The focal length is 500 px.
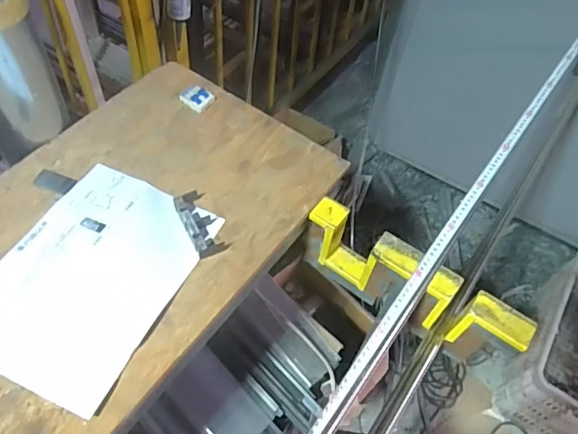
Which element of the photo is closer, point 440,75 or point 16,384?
point 16,384

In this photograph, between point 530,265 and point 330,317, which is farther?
point 530,265

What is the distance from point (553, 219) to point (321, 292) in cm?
74.7

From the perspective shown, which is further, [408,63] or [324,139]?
[324,139]

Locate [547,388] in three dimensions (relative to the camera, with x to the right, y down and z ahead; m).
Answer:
(0.641, 0.425, 1.248)

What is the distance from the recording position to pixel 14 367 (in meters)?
0.56

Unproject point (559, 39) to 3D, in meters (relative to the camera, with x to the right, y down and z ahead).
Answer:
(0.690, -0.453, 1.287)

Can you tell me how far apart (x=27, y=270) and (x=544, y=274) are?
1.64 metres

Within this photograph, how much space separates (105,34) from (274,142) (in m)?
1.42

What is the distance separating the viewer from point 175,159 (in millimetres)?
746

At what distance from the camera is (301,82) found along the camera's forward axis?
1993mm

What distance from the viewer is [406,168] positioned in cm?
190.9

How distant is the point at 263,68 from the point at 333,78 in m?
0.68

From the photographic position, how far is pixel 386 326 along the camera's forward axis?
622mm

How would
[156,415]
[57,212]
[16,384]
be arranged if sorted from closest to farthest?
[16,384] → [57,212] → [156,415]

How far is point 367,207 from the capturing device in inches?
72.46

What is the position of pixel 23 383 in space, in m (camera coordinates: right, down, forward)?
(-0.288, 0.181, 0.547)

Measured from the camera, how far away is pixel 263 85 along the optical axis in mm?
1726

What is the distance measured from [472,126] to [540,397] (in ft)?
2.55

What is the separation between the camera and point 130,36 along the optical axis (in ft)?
3.58

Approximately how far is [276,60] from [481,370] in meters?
1.19

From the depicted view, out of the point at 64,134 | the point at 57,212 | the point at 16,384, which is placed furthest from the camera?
the point at 64,134

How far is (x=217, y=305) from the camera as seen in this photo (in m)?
0.61
